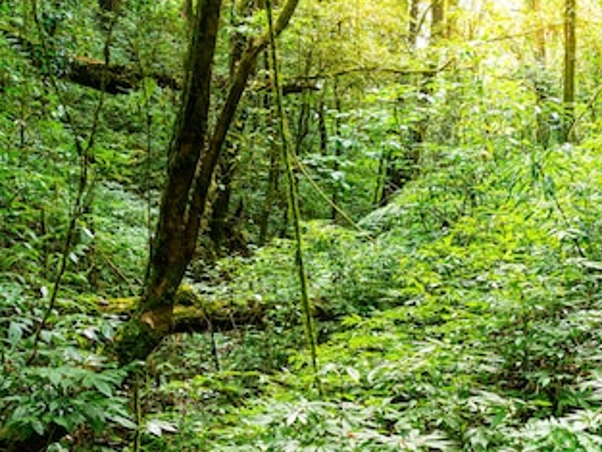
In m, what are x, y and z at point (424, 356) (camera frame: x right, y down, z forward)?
(0.68, 0.72, 3.25)

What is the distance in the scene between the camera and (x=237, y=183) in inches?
336

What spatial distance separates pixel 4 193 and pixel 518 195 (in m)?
4.19

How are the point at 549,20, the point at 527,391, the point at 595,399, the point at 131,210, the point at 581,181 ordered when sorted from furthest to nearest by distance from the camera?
the point at 549,20, the point at 131,210, the point at 581,181, the point at 527,391, the point at 595,399

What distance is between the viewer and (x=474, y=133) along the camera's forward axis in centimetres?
663

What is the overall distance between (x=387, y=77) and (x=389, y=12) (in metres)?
1.02

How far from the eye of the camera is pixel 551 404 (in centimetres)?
296

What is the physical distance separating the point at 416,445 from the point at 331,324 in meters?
3.48

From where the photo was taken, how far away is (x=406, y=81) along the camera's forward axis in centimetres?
952

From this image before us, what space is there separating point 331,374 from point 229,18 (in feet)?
10.8

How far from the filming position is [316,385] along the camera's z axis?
3.00m

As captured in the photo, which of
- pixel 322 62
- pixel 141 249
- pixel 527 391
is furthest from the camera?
pixel 322 62

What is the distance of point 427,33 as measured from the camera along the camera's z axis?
12461 millimetres

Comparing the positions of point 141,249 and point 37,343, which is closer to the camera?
point 37,343

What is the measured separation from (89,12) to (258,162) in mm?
2684

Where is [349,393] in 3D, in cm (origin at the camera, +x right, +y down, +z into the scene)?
(24, 82, 289)

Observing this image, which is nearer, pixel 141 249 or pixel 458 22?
pixel 141 249

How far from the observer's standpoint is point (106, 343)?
12.1 feet

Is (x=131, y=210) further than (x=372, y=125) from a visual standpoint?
Yes

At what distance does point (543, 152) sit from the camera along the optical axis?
572 cm

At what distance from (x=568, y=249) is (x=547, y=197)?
0.58m

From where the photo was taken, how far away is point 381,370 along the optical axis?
3.13 m

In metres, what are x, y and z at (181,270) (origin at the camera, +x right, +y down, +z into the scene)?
(-0.76, 0.29, 3.89)
